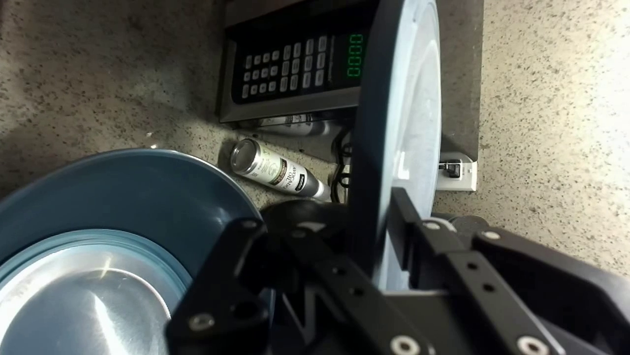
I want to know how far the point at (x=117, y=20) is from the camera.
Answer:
0.386 m
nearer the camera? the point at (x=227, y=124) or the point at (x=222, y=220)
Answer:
the point at (x=222, y=220)
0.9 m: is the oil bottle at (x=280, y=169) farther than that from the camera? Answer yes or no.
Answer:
no
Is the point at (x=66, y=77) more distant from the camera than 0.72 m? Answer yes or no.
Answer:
no
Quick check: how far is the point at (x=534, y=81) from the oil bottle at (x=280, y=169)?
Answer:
0.444 m
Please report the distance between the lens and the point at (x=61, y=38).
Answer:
0.345 m
